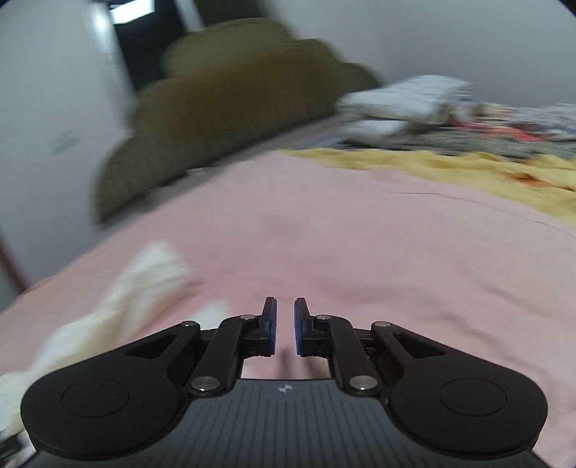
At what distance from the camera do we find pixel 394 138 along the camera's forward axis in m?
0.627

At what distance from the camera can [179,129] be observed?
1270 mm

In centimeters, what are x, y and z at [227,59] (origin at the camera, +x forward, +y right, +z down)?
(123.3, -32.7, -102.7)

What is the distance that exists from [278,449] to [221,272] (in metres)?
0.294

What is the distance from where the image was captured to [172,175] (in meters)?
1.334

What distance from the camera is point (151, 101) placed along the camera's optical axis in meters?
1.160

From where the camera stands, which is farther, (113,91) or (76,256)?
(76,256)

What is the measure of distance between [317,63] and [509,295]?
1.739 m

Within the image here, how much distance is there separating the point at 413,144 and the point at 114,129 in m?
1.434

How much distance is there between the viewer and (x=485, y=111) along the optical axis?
23.36 inches

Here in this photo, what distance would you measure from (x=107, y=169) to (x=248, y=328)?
1502 millimetres

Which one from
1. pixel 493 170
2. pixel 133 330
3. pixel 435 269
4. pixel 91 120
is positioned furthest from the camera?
pixel 91 120

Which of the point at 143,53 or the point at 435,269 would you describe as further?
the point at 143,53

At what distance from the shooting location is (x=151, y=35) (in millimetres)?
1076

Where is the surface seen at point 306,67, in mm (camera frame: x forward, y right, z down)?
(1413, 128, -1091)

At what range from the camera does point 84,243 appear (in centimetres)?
125.5

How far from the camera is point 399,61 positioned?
1.446m

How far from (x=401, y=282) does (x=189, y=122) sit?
1.407 metres

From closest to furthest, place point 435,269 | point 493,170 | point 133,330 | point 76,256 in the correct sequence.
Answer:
point 435,269 → point 133,330 → point 493,170 → point 76,256

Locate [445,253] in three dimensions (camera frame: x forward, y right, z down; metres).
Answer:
(0.218, 0.148, 0.010)

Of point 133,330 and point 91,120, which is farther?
point 91,120

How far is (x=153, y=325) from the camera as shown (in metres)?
0.272

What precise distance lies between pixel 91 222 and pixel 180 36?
1.212 meters
